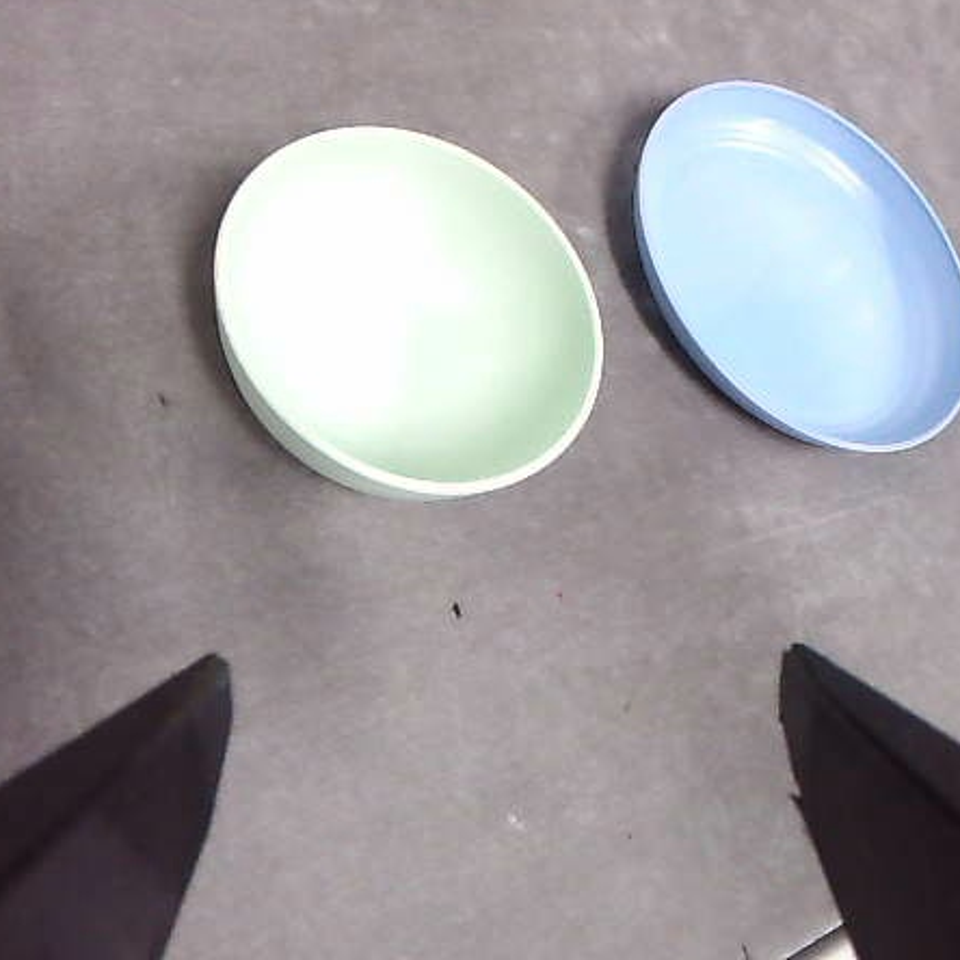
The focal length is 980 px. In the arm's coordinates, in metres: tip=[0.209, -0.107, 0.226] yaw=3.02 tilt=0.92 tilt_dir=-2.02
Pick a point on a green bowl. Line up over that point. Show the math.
Green bowl: at (414, 334)
Going straight down, the gripper lands at: (241, 855)
Offset right in the image ≈ 0.038 m
Offset up in the image ≈ 0.184 m
Image right, in the arm's axes = (cos(yaw), sin(yaw)) = (cos(3.02), sin(3.02)) = (-0.993, 0.121)
Image up, in the arm's axes = (-sin(yaw), cos(yaw)) = (-0.121, -0.993)
Move = offset right * image right + offset up * image up = 0.038 * (-0.993, 0.121) + 0.184 * (-0.121, -0.993) = (-0.060, -0.178) m
Goal = tip + move = (0.209, -0.107) + (-0.060, -0.178) = (0.149, -0.285) m
Length of the move = sqrt((-0.060)^2 + (-0.178)^2) = 0.188 m
Lined up before moving (within 0.02 m)? 0.188 >= 0.02, so no
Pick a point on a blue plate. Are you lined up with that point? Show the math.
Blue plate: at (803, 267)
Going straight down, the gripper lands at: (241, 855)
Offset right in the image ≈ 0.241 m
Offset up in the image ≈ 0.283 m
Image right, in the arm's axes = (cos(yaw), sin(yaw)) = (cos(3.02), sin(3.02)) = (-0.993, 0.121)
Image up, in the arm's axes = (-sin(yaw), cos(yaw)) = (-0.121, -0.993)
Move = offset right * image right + offset up * image up = 0.241 * (-0.993, 0.121) + 0.283 * (-0.121, -0.993) = (-0.274, -0.252) m
Goal = tip + move = (0.209, -0.107) + (-0.274, -0.252) = (-0.065, -0.359) m
Length of the move = sqrt((-0.274)^2 + (-0.252)^2) = 0.372 m
Lined up (within 0.02 m)? 0.372 >= 0.02, so no
